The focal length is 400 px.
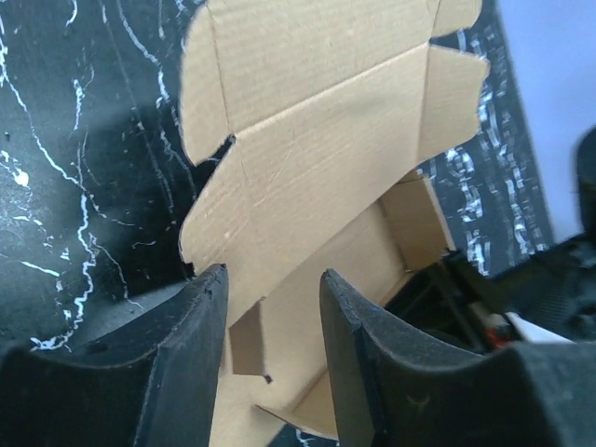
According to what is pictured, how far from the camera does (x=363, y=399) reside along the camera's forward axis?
0.075 m

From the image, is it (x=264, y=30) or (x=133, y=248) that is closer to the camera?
(x=264, y=30)

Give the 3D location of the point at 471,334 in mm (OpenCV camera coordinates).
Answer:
(96, 62, 226)

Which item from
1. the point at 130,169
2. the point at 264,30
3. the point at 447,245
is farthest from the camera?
the point at 447,245

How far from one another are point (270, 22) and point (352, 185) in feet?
0.380

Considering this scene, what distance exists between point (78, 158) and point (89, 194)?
0.063ft

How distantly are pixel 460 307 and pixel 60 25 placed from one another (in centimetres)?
27.8

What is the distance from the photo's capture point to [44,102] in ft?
0.647

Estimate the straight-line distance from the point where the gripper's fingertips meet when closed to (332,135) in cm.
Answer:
9.3

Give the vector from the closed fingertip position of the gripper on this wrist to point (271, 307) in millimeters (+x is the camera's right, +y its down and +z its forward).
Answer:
(-9, 39, 126)

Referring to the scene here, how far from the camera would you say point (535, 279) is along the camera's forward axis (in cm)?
23.9

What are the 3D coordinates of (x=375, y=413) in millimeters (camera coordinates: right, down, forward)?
(13, 31, 66)

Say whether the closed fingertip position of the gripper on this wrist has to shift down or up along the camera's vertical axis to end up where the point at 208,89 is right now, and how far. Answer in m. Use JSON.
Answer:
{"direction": "up", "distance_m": 0.065}

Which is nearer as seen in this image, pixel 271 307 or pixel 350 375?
pixel 350 375

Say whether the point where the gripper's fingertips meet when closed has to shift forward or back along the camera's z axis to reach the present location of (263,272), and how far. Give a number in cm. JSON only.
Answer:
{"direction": "forward", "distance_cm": 5.2}

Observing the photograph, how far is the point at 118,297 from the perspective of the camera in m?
0.210

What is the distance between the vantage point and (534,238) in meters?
0.595

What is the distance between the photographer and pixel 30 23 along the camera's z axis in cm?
19.7

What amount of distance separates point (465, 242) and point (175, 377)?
1.442 feet

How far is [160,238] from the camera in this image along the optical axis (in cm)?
22.9

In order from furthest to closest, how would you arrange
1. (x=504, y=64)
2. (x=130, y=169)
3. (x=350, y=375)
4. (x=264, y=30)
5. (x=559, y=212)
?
(x=559, y=212) → (x=504, y=64) → (x=130, y=169) → (x=264, y=30) → (x=350, y=375)

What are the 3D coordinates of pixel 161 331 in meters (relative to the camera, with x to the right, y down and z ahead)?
(-0.029, 0.023, 0.083)

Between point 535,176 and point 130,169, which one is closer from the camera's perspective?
point 130,169

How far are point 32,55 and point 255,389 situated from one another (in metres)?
0.230

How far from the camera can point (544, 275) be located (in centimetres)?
23.8

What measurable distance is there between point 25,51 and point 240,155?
0.432 ft

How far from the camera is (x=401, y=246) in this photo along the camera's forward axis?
1.224 ft
